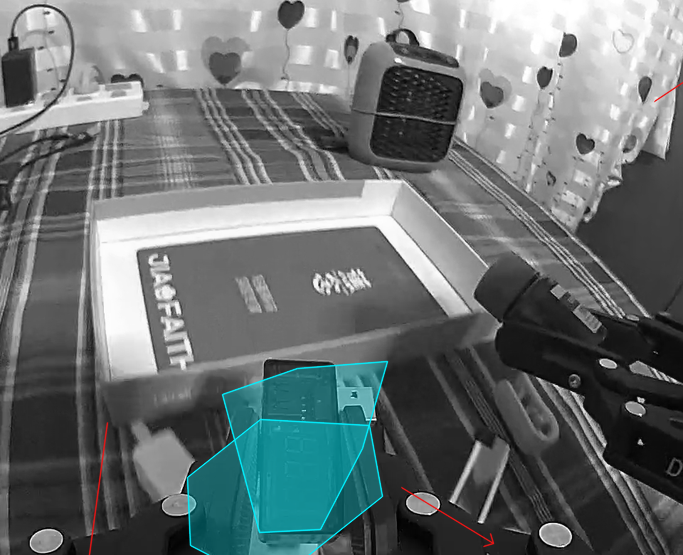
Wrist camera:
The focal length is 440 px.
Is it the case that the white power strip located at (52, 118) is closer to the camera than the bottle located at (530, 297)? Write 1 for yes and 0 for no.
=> 0
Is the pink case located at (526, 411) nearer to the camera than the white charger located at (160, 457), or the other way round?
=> the white charger
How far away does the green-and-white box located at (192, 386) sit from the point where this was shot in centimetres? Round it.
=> 18 cm
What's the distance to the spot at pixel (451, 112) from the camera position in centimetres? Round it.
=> 42 cm
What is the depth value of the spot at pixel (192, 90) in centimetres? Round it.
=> 54 cm
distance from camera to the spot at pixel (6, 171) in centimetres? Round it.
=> 31 cm
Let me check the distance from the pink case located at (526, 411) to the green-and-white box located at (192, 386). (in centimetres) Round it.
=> 18 cm
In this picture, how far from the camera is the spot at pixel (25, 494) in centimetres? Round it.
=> 14 cm
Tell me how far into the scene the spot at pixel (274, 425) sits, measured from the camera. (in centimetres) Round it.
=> 11 cm
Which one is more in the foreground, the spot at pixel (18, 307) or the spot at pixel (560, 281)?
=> the spot at pixel (18, 307)
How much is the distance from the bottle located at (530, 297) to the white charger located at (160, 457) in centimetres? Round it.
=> 15 cm
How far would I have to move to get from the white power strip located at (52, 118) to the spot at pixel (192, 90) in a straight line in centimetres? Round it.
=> 21 cm
